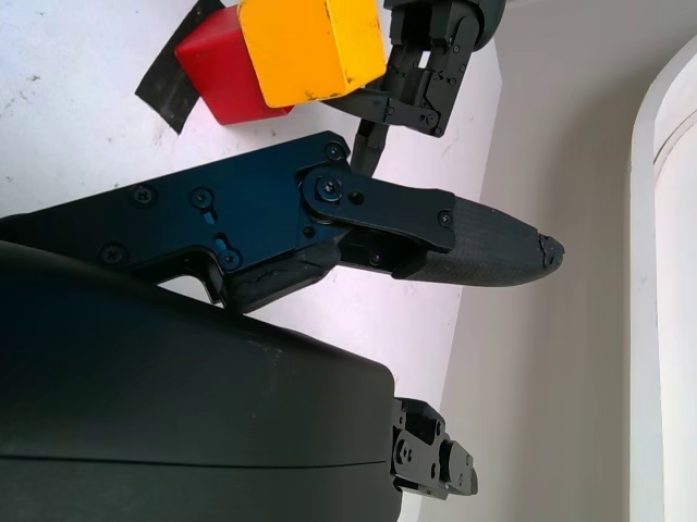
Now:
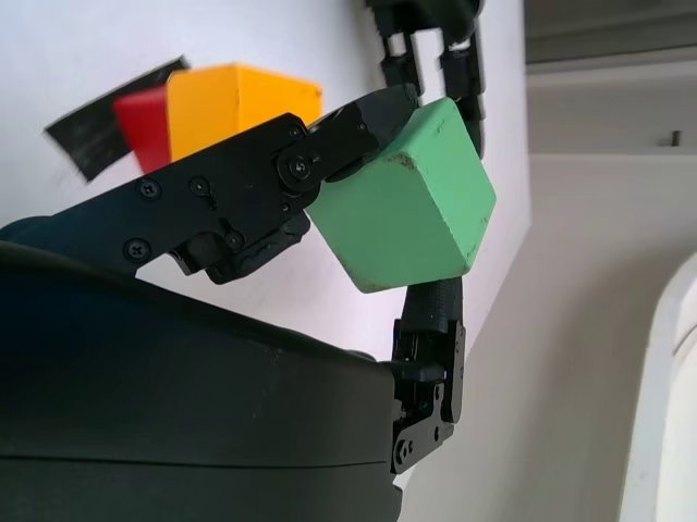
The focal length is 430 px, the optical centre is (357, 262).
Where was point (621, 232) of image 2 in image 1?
[585, 68]
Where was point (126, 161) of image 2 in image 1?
[200, 108]
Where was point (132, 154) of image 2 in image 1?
[202, 101]
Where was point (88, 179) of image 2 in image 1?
[178, 133]
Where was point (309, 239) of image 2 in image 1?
hidden
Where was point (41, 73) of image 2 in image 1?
[117, 38]
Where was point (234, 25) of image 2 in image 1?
out of view
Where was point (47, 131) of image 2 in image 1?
[136, 94]
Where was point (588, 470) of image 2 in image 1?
[593, 291]
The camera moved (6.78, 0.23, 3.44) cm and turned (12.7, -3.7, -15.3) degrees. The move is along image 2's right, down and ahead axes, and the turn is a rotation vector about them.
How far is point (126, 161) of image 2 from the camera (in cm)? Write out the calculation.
Same point in image 1: (200, 108)
Lens distortion: small
With the camera's turn undone = (200, 108) rotated by (-12.7, 3.7, 15.3) degrees = (269, 181)
Disparity in x = 269 − 126 = 143 px
Pixels from centre = 269 − 357 = -88 px
Depth = (focal length × move right − pixels from centre × move ahead) ÷ disparity = (430 × 6.78 − (-88) × 3.44) ÷ 143 = (2915.4 − (-302.72)) ÷ 143 = 3218.12 ÷ 143 = 22.5 cm
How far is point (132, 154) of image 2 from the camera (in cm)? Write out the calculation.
Same point in image 1: (202, 101)
Lens distortion: small
With the camera's turn undone = (202, 101) rotated by (-12.7, 3.7, 15.3) degrees = (273, 176)
Disparity in x = 273 − 132 = 141 px
Pixels from centre = 273 − 357 = -84 px
Depth = (focal length × move right − pixels from centre × move ahead) ÷ disparity = (430 × 6.78 − (-84) × 3.44) ÷ 141 = (2915.4 − (-288.96)) ÷ 141 = 3204.36 ÷ 141 = 22.7 cm
